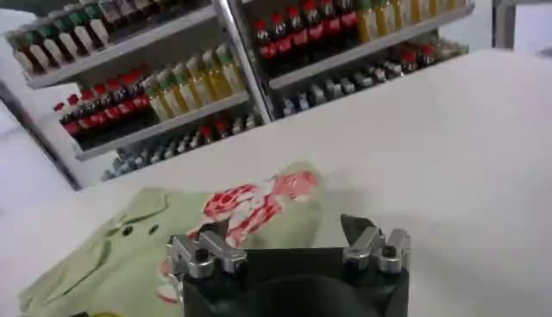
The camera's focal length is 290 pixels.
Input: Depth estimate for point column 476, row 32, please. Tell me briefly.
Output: Roughly 1623 mm.
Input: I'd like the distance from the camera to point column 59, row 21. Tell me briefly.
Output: Maybe 1152 mm.
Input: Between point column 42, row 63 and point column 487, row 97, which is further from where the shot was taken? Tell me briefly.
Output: Point column 42, row 63.
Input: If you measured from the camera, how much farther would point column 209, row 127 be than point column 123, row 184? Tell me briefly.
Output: About 796 mm.
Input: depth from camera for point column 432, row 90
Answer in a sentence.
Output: I'd estimate 465 mm.
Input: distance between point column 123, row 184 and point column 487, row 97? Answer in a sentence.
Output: I'd say 648 mm.
